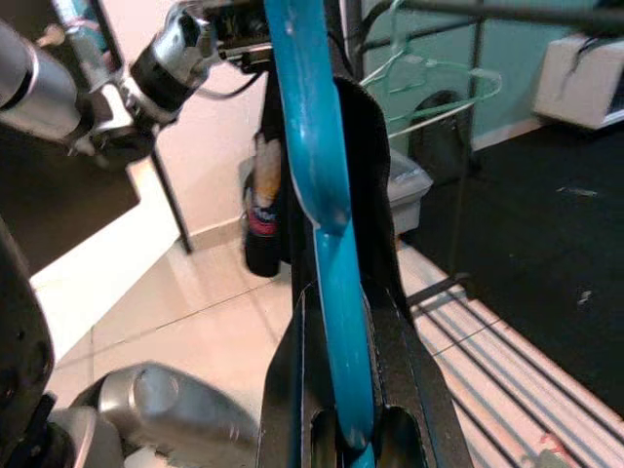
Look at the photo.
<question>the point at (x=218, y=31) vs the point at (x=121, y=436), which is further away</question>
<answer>The point at (x=121, y=436).</answer>
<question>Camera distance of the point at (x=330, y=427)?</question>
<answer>Approximately 6.6 cm.</answer>
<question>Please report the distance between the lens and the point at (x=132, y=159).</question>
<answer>Approximately 41.7 cm.</answer>
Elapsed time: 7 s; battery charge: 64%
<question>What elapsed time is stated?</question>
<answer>The stated elapsed time is 7 s.</answer>
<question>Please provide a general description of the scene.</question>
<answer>The view looks past black gripper parts and a long, glossy blue object towards an indoor area with a pale tiled floor. Silver and black mechanical parts appear on the left, while a dark metal rack with light green hangers stands on the right. A black floor covering and a teal wall are visible in the background.</answer>
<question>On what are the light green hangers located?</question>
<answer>The light green hangers are on the dark metal rack.</answer>
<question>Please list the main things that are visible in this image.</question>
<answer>Blue bar-like object, black gripper parts, silver mechanical parts, hangers, metal rack, tiled floor</answer>
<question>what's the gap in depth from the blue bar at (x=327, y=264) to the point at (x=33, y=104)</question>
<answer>Approximately 25.7 cm.</answer>
